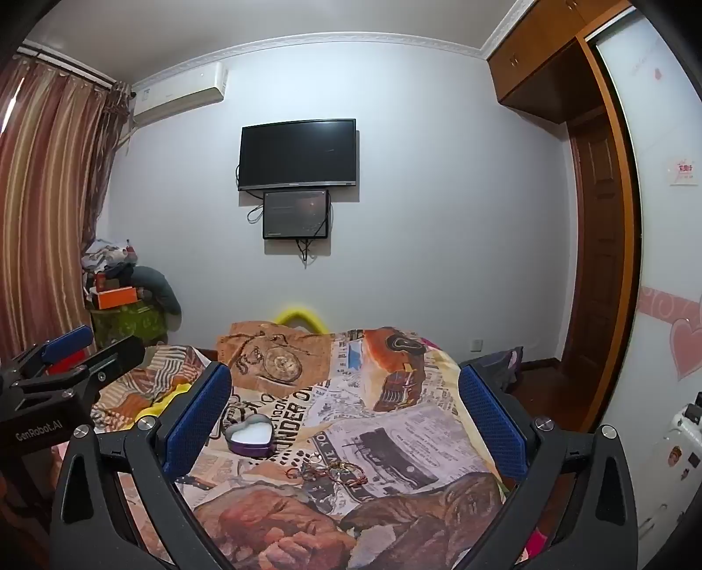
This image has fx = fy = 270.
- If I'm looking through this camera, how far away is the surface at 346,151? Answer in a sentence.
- Looking through the camera, the surface at 346,151 is about 1454mm away.
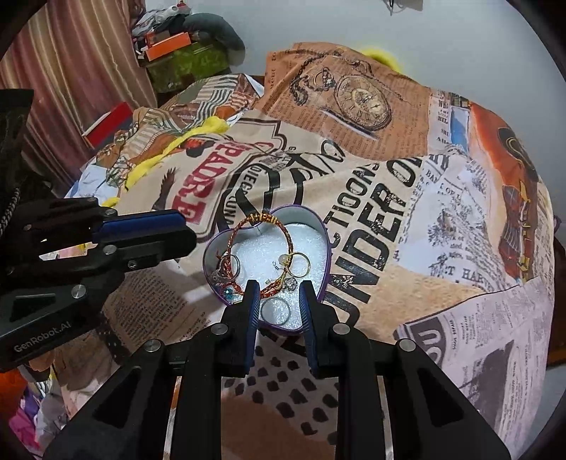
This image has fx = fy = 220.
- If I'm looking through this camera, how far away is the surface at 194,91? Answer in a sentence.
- Looking through the camera, the surface at 194,91 is about 800mm away.
